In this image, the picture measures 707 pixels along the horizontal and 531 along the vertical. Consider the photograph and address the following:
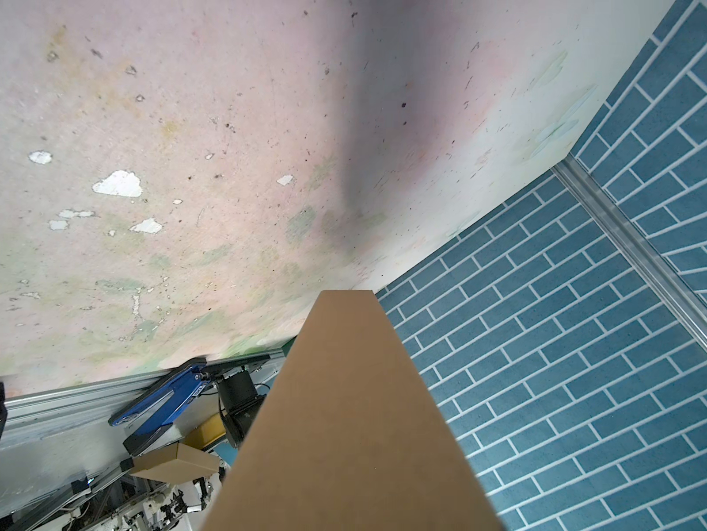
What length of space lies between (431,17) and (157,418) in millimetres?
508

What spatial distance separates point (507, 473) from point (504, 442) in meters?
0.063

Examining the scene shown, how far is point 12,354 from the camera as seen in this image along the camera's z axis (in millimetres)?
205

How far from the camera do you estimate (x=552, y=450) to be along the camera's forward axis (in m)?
0.636

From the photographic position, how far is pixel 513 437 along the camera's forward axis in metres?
0.662

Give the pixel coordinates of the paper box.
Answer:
[357, 414]

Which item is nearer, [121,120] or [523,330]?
[121,120]

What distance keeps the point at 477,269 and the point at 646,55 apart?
16.38 inches

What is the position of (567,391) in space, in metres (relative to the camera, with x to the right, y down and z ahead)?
(0.465, 0.257, 0.645)

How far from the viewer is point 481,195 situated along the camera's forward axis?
548mm

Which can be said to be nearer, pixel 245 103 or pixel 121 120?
pixel 121 120

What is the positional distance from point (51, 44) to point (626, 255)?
868mm

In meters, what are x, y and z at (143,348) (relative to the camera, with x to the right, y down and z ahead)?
(-0.227, 0.084, 0.307)

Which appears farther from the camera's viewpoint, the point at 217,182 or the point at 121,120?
the point at 217,182

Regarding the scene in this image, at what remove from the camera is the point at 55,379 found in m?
0.260

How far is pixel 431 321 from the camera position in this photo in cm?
75.6

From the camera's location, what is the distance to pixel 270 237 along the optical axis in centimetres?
27.4

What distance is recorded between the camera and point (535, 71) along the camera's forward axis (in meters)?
0.301
